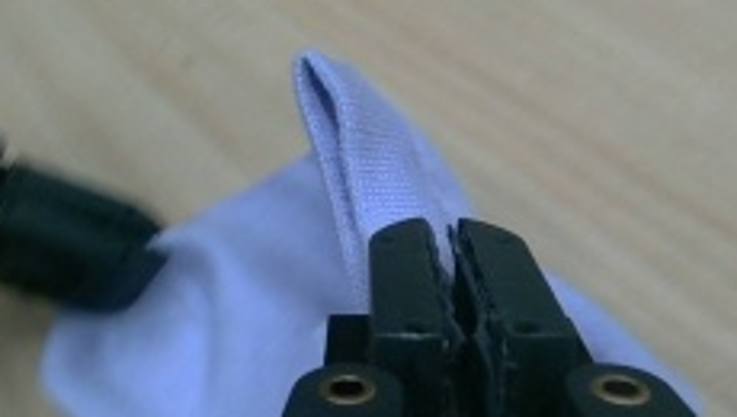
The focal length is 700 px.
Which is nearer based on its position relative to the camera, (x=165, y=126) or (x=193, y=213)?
(x=193, y=213)

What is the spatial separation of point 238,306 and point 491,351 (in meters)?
0.102

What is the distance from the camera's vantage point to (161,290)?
17.9 centimetres

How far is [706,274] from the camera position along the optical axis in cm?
16.6

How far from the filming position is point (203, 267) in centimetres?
17.9

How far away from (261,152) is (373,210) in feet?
0.317

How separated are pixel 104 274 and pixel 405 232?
9.1 cm

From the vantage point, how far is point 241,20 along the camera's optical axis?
0.850 feet

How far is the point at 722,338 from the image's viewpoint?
15.5 cm

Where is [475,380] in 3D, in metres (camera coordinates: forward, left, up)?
(0.083, -0.013, -0.021)

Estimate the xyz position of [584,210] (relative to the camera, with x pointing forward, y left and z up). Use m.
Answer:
(0.183, -0.057, 0.000)

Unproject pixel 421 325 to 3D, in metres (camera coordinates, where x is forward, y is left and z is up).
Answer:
(0.079, -0.006, -0.013)

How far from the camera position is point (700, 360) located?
0.499 feet

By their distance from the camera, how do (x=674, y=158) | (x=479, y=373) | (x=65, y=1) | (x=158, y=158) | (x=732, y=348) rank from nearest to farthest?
(x=479, y=373), (x=732, y=348), (x=674, y=158), (x=158, y=158), (x=65, y=1)

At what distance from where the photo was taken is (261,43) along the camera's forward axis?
248 millimetres

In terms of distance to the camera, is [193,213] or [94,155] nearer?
[193,213]

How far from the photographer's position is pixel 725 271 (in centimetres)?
16.6

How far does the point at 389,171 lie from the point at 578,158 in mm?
84

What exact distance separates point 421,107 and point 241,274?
7.9 cm

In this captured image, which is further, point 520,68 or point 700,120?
point 520,68

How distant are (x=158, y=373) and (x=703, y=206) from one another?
5.63 inches

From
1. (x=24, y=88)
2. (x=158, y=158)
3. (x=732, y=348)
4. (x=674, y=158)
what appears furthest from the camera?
(x=24, y=88)

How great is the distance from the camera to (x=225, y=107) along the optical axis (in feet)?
0.751
